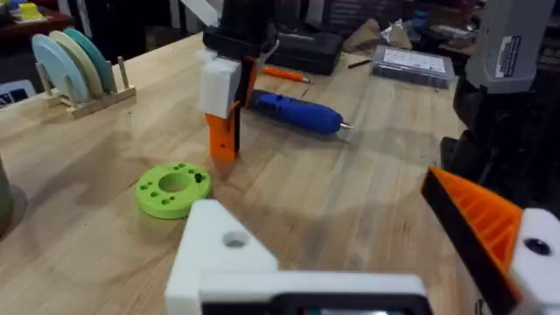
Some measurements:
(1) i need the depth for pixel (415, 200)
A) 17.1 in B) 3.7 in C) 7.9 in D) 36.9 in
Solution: A) 17.1 in
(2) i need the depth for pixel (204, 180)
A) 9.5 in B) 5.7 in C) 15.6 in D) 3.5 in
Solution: C) 15.6 in
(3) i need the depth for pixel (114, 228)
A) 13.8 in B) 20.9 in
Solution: A) 13.8 in
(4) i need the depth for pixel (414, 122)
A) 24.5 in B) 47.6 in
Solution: A) 24.5 in
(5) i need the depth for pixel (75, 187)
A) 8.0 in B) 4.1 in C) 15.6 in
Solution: C) 15.6 in
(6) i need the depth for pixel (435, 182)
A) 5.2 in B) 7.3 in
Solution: B) 7.3 in
